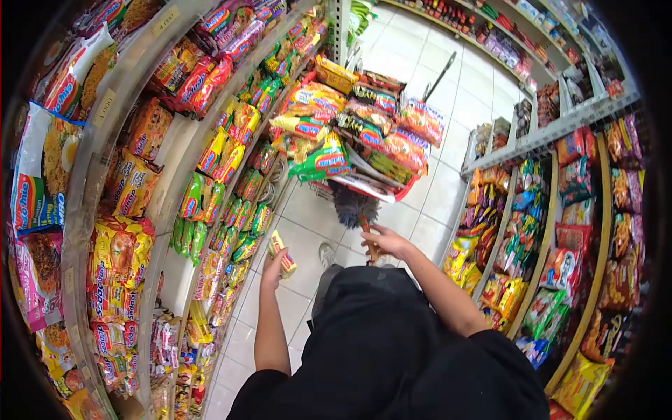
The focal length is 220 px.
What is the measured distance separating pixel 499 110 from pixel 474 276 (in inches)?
59.67

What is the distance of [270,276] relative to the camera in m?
0.522

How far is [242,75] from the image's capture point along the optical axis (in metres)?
0.419

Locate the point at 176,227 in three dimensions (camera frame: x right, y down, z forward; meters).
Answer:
(-0.477, 0.054, 0.552)

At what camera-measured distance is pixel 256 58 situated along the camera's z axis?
1.389 feet

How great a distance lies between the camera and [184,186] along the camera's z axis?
16.89 inches

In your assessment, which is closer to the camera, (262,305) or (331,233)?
(262,305)

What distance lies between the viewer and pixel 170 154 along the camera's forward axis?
39.7cm

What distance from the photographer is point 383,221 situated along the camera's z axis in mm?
1300

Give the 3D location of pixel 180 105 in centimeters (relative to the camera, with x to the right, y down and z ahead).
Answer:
(-31.7, -22.5, 34.1)

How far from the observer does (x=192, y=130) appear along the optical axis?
1.292ft

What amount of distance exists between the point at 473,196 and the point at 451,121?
2.149ft

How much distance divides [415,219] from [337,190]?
77.1 cm

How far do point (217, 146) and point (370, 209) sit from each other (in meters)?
0.477

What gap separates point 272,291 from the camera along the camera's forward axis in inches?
19.70

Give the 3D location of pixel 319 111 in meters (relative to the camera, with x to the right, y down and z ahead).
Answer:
(-0.020, -0.215, 0.437)

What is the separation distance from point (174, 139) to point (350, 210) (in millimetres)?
524

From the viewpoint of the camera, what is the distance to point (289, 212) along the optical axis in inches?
50.98

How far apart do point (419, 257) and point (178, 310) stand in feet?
2.738
